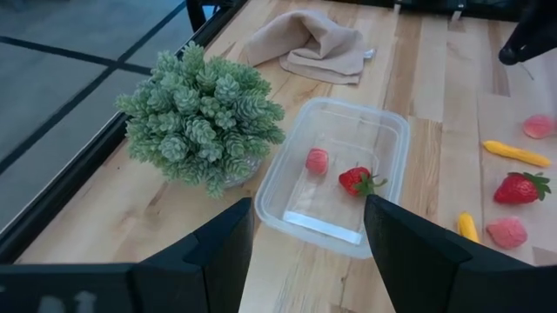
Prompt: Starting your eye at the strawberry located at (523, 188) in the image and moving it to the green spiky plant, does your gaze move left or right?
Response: left

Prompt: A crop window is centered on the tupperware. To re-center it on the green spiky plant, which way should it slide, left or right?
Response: left

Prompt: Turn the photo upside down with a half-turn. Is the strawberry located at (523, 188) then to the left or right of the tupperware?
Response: left

